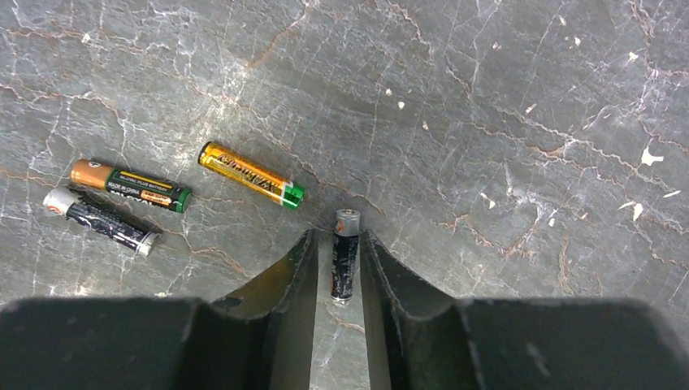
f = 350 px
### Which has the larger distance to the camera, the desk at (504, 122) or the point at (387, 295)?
The desk at (504, 122) is further away.

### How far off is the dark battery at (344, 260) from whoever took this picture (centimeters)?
15.1 cm from the camera.

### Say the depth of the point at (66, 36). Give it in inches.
Around 5.0 in.

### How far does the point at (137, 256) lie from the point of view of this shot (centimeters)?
Looks like 14.9 cm.

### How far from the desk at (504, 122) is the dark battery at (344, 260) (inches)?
My estimate is 3.5 in.

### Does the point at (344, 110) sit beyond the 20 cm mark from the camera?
No.

